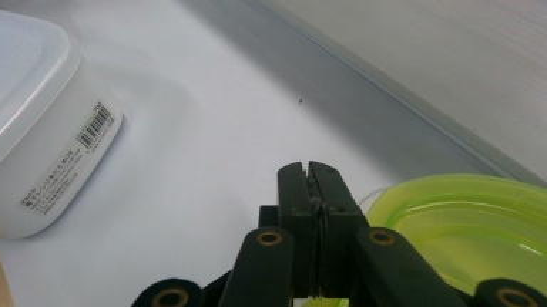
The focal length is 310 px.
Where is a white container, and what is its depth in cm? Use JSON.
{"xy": [49, 114], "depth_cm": 14.8}
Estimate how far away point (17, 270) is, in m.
0.169
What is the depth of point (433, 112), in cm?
17.6
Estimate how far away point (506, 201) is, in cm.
13.6
